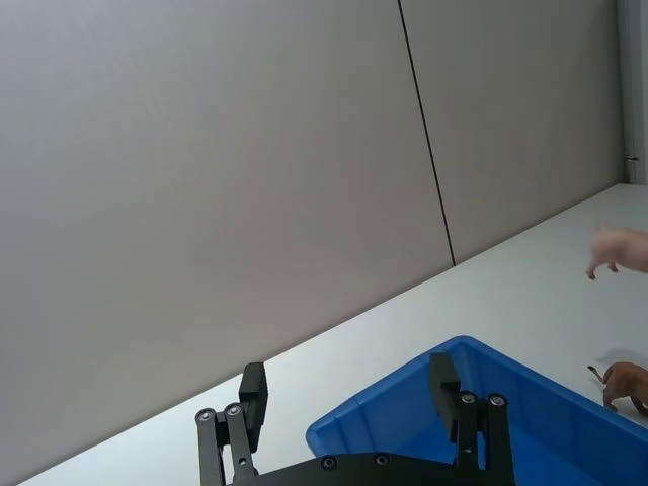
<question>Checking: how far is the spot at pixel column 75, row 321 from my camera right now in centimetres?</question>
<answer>47.3 cm from the camera.</answer>
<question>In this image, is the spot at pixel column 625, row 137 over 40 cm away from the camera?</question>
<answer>yes</answer>
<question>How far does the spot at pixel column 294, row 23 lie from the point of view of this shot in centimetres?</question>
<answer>Estimated at 51.2 cm.</answer>
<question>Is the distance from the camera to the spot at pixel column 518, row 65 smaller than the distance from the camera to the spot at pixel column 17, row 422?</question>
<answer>no</answer>
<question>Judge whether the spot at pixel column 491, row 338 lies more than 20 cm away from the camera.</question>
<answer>yes</answer>
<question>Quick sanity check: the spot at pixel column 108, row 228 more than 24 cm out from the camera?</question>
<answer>yes</answer>
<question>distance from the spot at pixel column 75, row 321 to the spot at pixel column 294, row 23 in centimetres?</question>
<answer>Roughly 45.8 cm in a straight line.</answer>
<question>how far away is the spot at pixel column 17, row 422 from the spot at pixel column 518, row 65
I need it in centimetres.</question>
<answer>~87.0 cm</answer>
